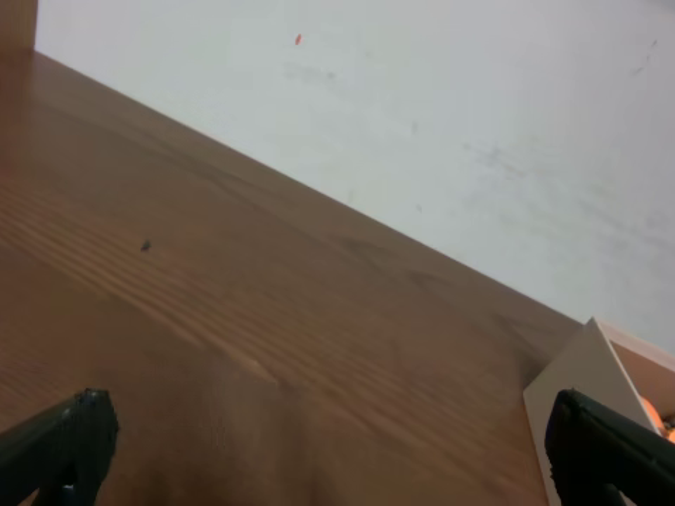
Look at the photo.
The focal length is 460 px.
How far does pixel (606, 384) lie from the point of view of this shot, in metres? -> 0.333 m.
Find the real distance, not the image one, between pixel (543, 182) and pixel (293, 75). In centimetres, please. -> 33.8 cm.
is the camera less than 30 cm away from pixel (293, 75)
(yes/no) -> No.
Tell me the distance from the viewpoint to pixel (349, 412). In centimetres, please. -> 33.0 cm.
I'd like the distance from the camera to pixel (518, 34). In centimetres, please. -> 50.9 cm.
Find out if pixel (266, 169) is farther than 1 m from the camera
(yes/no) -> No.
